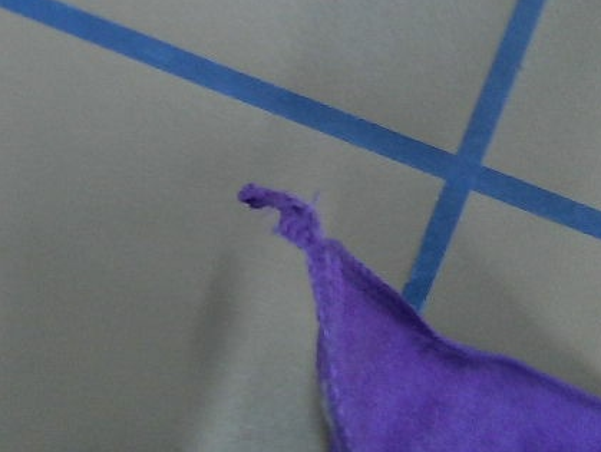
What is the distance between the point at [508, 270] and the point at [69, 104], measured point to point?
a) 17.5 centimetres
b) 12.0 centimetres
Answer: a) 17.5 centimetres
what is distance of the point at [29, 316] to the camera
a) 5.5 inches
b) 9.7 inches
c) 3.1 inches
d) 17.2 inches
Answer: b) 9.7 inches
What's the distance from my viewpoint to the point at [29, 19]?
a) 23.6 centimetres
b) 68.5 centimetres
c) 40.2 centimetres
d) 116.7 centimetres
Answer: a) 23.6 centimetres
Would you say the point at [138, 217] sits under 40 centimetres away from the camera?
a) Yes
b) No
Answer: a) Yes
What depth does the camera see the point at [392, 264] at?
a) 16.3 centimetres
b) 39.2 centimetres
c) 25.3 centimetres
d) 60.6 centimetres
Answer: c) 25.3 centimetres
